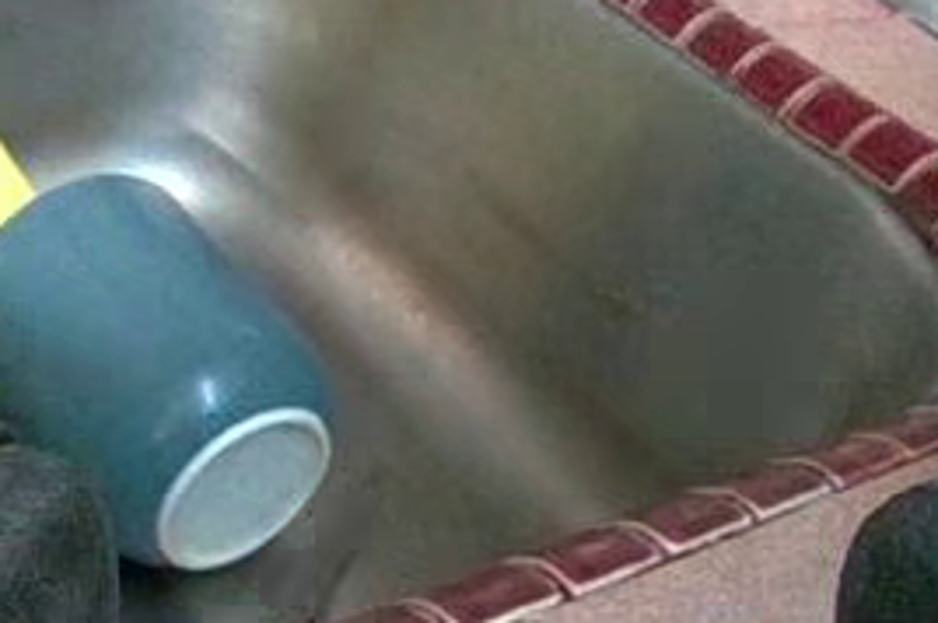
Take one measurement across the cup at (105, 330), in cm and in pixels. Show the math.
Real span: about 11.1 cm
Opposite edges: (4, 226), (289, 519)
Apparent span = sqrt((289 - 4)^2 + (519 - 226)^2) = 409 px
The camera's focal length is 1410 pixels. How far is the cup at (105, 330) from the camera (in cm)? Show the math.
Distance from the camera = focal length * real span / apparent span = 1410 * 11.1 / 409 = 38.3 cm
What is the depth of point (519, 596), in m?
0.188
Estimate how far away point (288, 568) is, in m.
0.405
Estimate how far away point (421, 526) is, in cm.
42.6
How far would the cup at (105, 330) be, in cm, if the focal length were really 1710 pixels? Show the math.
Distance from the camera = focal length * real span / apparent span = 1710 * 11.1 / 409 = 46.4 cm
